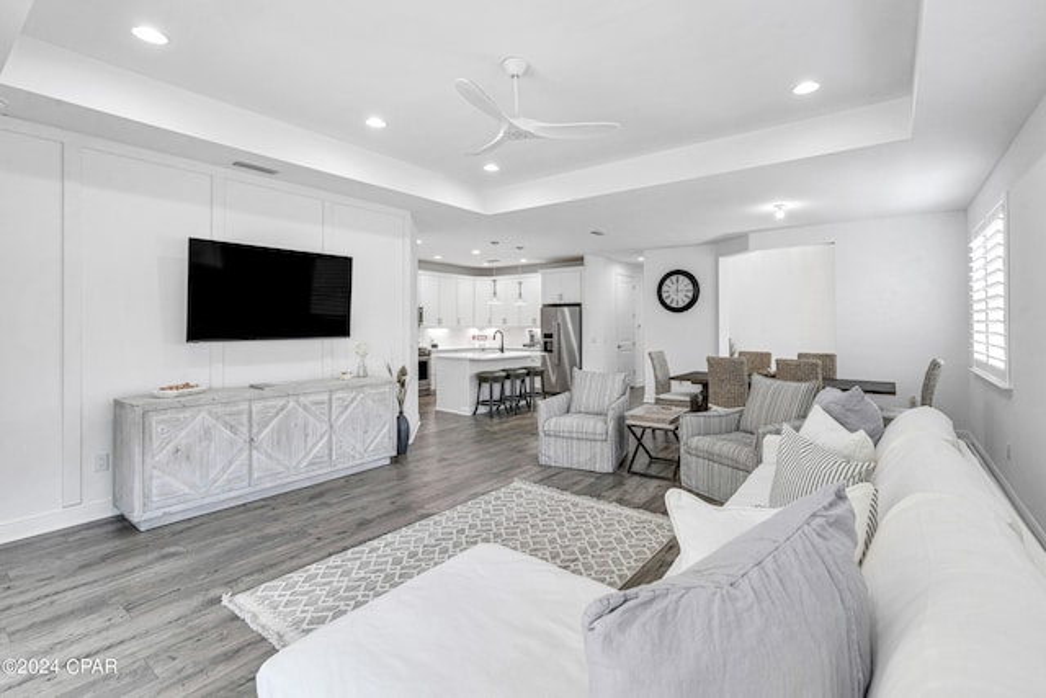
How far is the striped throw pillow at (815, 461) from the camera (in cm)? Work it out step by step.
Endpoints: (775, 466), (874, 466)
Real size ≈ 35.9 cm
Apparent size = 874 − 775 = 99 px
Focal length ≈ 510 px
Distance = focal length × real size ÷ apparent size = 510 × 35.9 ÷ 99 = 184.9 cm
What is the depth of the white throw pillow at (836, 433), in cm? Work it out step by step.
Endpoints: (805, 418), (874, 458)
Real size ≈ 33.5 cm
Apparent size = √((874 − 805)² + (458 − 418)²) = 80 px
Distance = focal length × real size ÷ apparent size = 510 × 33.5 ÷ 80 = 213.6 cm
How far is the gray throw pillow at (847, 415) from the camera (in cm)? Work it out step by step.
Endpoints: (820, 390), (880, 438)
Real size ≈ 37.8 cm
Apparent size = √((880 − 820)² + (438 − 390)²) = 77 px
Distance = focal length × real size ÷ apparent size = 510 × 37.8 ÷ 77 = 250.4 cm
